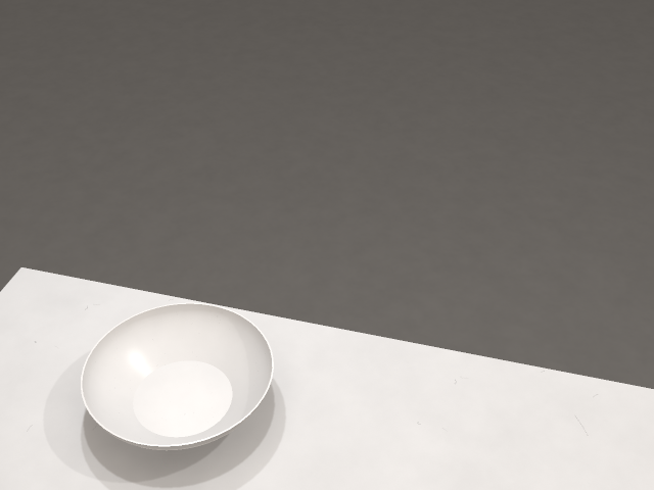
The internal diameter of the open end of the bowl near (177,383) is 15.6 cm.
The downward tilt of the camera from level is 39°.
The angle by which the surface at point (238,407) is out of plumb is 54°.
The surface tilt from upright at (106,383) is 48°.
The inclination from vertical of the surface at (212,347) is 54°.
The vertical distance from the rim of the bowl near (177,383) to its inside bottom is 3.7 cm.
